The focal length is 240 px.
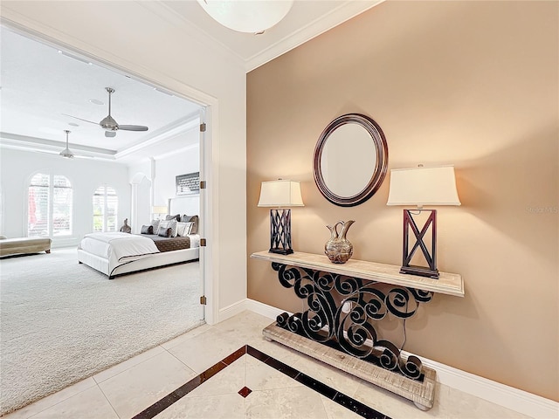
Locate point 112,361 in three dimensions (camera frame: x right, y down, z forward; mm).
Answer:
(-1355, 1235, 1921)

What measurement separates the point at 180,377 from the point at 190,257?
13.4 feet

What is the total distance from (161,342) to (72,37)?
249 cm

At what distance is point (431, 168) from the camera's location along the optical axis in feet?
4.75

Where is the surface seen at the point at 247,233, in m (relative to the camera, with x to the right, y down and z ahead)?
(-0.39, 0.29, 2.89)

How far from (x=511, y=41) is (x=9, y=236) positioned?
1066 cm

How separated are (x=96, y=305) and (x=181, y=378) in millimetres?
2123

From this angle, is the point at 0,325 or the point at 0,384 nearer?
the point at 0,384

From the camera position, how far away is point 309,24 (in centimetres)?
228

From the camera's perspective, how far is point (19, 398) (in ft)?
5.07

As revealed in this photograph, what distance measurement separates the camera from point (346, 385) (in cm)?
165

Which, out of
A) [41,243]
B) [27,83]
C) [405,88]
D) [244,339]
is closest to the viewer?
[405,88]

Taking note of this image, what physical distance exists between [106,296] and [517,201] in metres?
4.54

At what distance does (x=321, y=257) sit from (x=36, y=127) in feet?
24.4

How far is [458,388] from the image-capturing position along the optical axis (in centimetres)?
161

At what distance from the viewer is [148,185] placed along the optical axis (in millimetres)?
8539

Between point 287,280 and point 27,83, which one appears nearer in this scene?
point 287,280

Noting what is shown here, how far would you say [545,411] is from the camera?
1.36 meters

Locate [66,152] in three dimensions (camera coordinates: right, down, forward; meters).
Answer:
(-5.28, -1.42, 5.89)

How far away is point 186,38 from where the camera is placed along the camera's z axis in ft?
7.54

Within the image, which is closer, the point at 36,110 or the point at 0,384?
the point at 0,384

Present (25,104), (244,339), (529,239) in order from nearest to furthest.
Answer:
(529,239), (244,339), (25,104)

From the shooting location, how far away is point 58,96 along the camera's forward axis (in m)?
4.02
